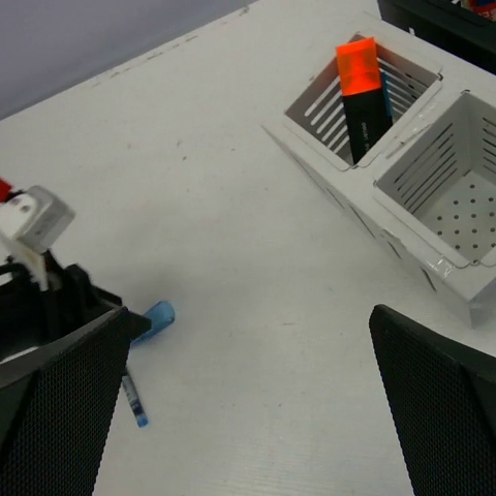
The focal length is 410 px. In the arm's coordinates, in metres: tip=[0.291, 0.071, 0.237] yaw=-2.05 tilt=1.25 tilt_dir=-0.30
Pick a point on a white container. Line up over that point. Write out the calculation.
White container: pixel (350, 207)
Going straight down, the gripper lands at: (383, 353)
Error right in the picture ≈ 0.009 m (as if seen from straight overhead; perspective puts the point's pixel left of the landing spot)
Error up in the picture ≈ 0.086 m
Picture right, in the arm's axes = (cos(yaw), sin(yaw)) = (cos(-2.05), sin(-2.05)) = (-0.461, -0.887)
Picture up, in the arm's axes = (-sin(yaw), cos(yaw)) = (0.887, -0.461)
Move = error right × picture right + error up × picture up = 0.009 × (-0.461, -0.887) + 0.086 × (0.887, -0.461) = (0.072, -0.048) m
Goal = tip + move = (0.291, 0.071) + (0.072, -0.048) = (0.363, 0.023) m
Length of the move = √(0.072² + (-0.048)²) = 0.087 m
Lined up before the move (within 0.02 m)? 0.087 ≥ 0.02, so no
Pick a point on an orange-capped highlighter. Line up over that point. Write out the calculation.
Orange-capped highlighter: pixel (363, 88)
Going straight down, the gripper lands at: (383, 353)
Error right in the picture ≈ 0.029 m (as if seen from straight overhead; perspective puts the point's pixel left of the landing spot)
Error up in the picture ≈ 0.163 m
Picture right, in the arm's axes = (cos(yaw), sin(yaw)) = (cos(-2.05), sin(-2.05)) = (-0.461, -0.887)
Picture up, in the arm's axes = (-sin(yaw), cos(yaw)) = (0.887, -0.461)
Move = error right × picture right + error up × picture up = 0.029 × (-0.461, -0.887) + 0.163 × (0.887, -0.461) = (0.131, -0.101) m
Goal = tip + move = (0.291, 0.071) + (0.131, -0.101) = (0.422, -0.030) m
Length of the move = √(0.131² + (-0.101)²) = 0.165 m
Lined up before the move (within 0.02 m)? 0.165 ≥ 0.02, so no
